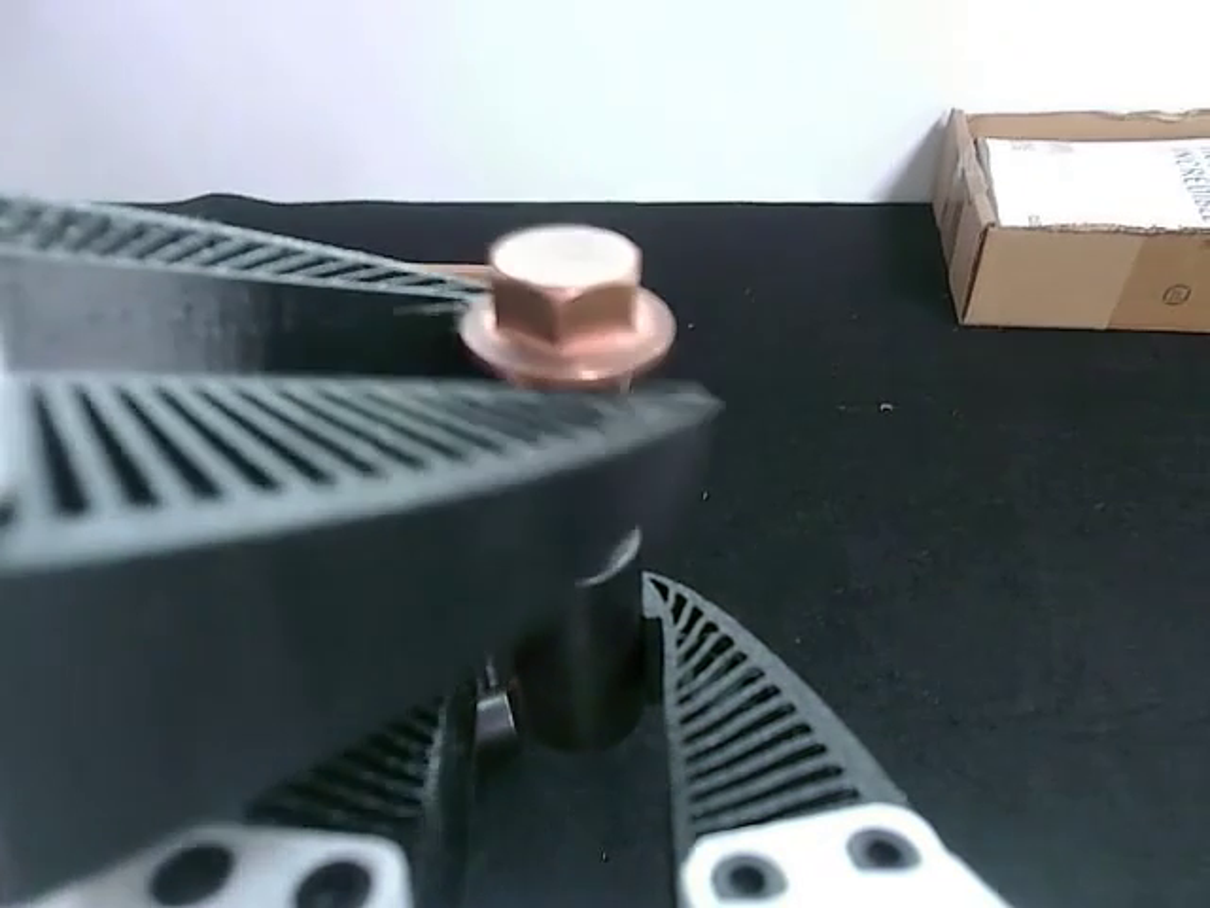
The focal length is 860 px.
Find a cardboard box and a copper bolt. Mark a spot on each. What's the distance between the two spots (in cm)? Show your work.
Cardboard box: pixel (1082, 275), depth ≈ 35.0 cm
Copper bolt: pixel (564, 320), depth ≈ 8.8 cm
Difference across the image ≈ 20.7 cm
Depth difference = 35.0 - 8.8 = 26.2 cm
Total distance = sqrt(difference across the image^2 + depth difference^2) = sqrt(20.7^2 + 26.2^2) = 33.4 cm
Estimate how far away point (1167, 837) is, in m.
0.231
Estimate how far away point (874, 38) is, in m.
0.392
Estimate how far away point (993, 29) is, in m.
0.384
